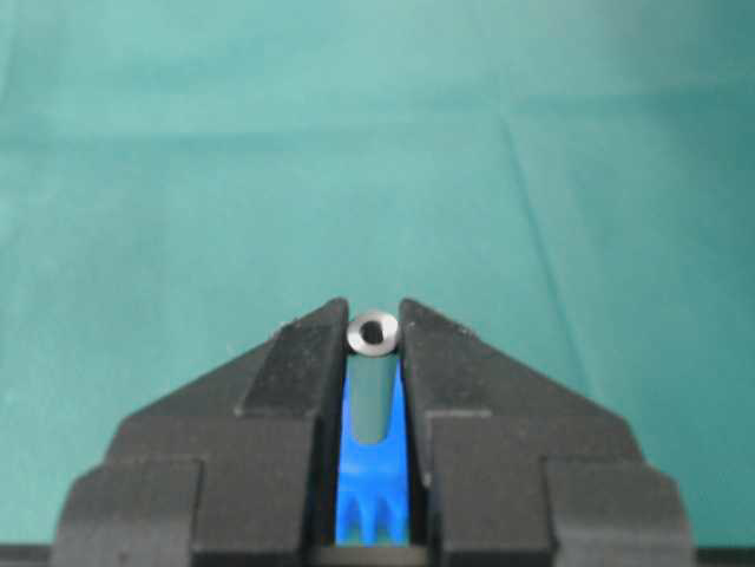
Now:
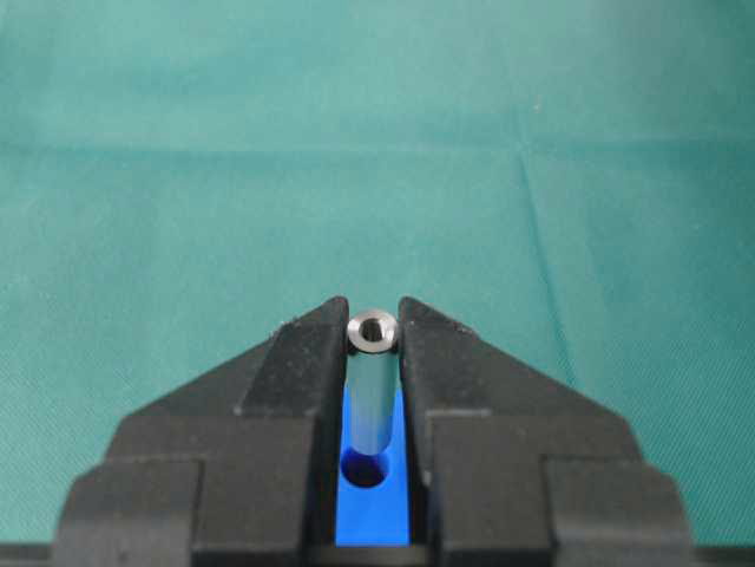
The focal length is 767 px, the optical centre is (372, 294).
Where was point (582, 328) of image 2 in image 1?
[571, 276]
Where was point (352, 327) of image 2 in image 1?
moved
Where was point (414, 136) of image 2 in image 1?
[403, 109]
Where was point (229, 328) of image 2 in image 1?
[239, 296]
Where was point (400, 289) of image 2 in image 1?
[397, 251]
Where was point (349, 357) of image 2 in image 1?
moved
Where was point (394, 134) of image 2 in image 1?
[384, 108]
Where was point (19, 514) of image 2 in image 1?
[57, 472]
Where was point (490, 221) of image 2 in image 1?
[479, 183]
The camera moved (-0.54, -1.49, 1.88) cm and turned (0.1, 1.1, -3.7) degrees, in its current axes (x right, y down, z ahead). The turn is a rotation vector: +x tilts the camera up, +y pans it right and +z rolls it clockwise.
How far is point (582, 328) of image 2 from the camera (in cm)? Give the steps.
In image 1: (571, 276)
Lens distortion: small
Without the rotation = (571, 276) rotated by (-0.1, -1.1, 3.7) degrees = (556, 290)
Parallax in y = 290 - 328 = -38 px
Pixels from centre = 290 - 294 = -4 px
Depth = (focal length · move down - pixels from centre · move ahead) / parallax = (767 · (-1.49) - (-4) · 1.88) / (-38) = (-1142.83 - (-7.52)) / (-38) = -1135.31 / (-38) = 29.9 cm
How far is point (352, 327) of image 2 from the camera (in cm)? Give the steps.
In image 1: it moved, so can't triangulate
Estimated depth ≈ 14.5 cm
